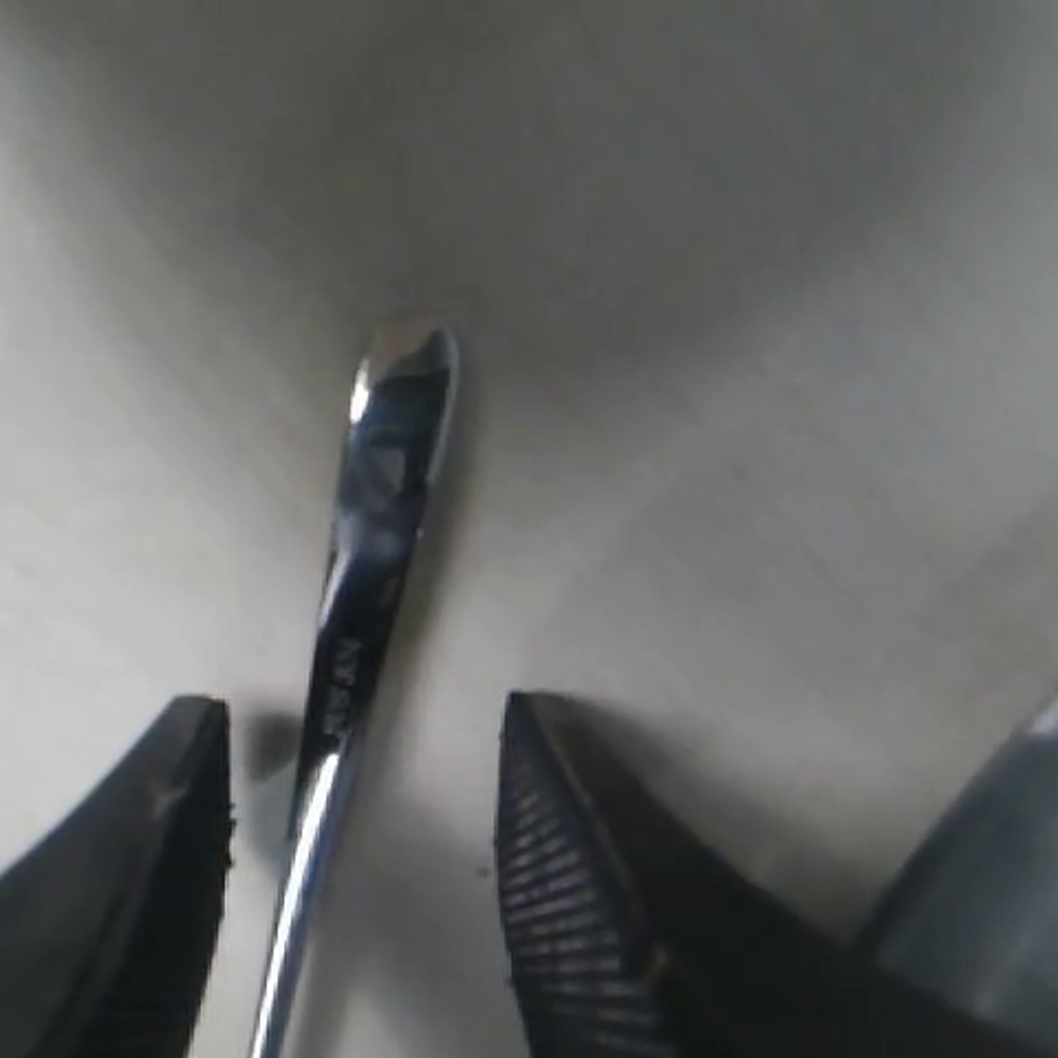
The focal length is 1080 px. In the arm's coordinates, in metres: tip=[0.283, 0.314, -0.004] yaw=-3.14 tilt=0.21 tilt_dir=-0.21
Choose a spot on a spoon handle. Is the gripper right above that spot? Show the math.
Spoon handle: at (371, 541)
Where the gripper would land: (371, 762)
Offset right in the picture ≈ -0.001 m
Offset up in the picture ≈ 0.027 m
Picture right, in the arm's axes = (cos(yaw), sin(yaw)) = (cos(-3.14), sin(-3.14)) = (-1.000, -0.002)
Picture up, in the arm's axes = (-sin(yaw), cos(yaw)) = (0.002, -1.000)
Move = offset right × picture right + offset up × picture up = -0.001 × (-1.000, -0.002) + 0.027 × (0.002, -1.000) = (0.001, -0.027) m
Goal = tip + move = (0.283, 0.314) + (0.001, -0.027) = (0.284, 0.287) m
Length of the move = √(0.001² + (-0.027)²) = 0.027 m
Lined up (within 0.02 m)? 0.027 ≥ 0.02, so no
